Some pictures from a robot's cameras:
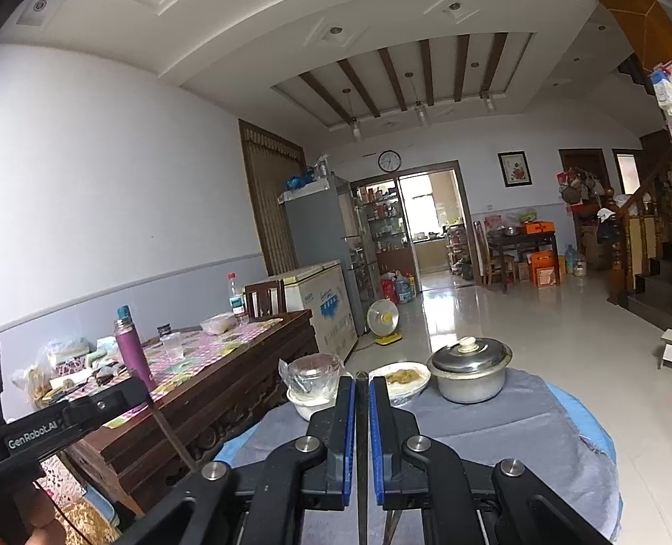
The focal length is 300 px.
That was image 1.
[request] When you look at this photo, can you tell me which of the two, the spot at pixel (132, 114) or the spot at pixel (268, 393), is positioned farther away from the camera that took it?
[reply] the spot at pixel (132, 114)
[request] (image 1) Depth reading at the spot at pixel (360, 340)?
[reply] 3.21 m
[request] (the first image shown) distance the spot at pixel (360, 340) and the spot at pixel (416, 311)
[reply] 1.01 m
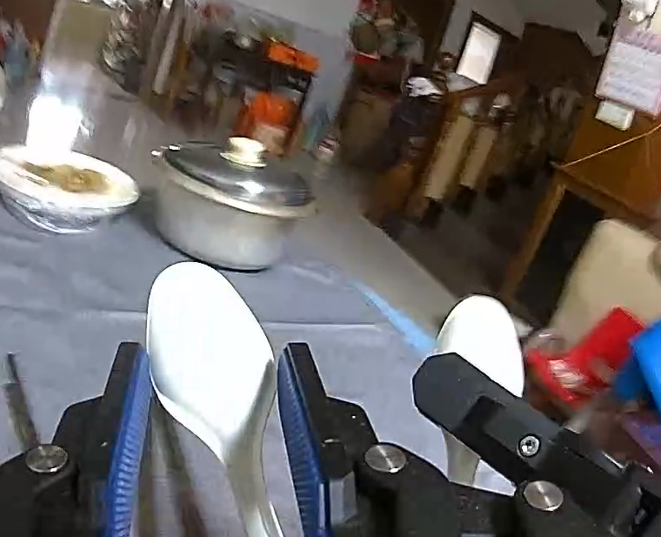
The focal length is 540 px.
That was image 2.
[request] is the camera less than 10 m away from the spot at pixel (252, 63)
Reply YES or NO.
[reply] YES
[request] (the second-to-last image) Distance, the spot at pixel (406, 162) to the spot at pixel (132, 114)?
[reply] 4.09 m
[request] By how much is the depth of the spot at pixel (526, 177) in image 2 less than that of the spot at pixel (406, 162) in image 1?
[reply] 0.93 m
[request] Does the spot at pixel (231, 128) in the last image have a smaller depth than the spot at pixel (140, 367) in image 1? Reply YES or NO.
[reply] NO
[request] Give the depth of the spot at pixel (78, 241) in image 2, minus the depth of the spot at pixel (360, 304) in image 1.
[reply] -2.67 m
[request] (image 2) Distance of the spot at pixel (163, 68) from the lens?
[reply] 4.37 m
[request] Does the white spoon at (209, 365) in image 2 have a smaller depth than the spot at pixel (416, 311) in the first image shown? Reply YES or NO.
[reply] YES
